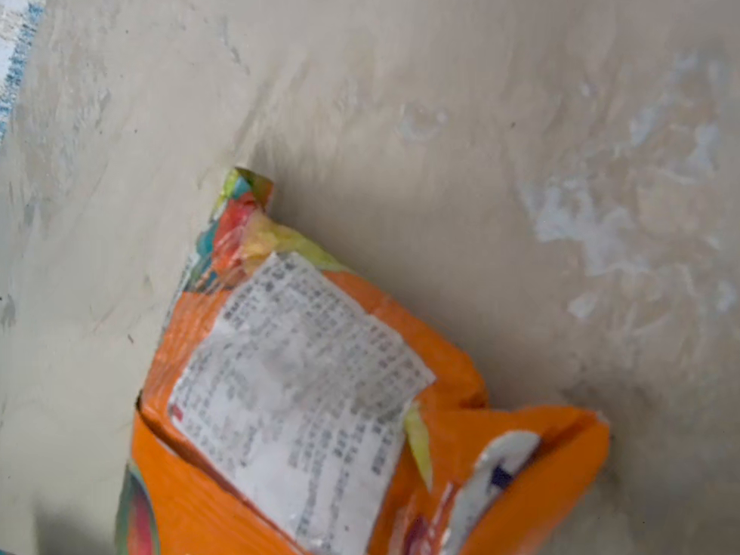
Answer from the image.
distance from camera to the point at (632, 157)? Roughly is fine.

Looking through the camera, the point at (632, 157) is about 95 mm away.

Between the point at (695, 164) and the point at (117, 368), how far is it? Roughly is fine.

From the point at (117, 368) to the point at (695, 164) it is 217 mm.

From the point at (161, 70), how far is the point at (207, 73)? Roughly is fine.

The point at (161, 70) and the point at (207, 73) are 29 mm apart.

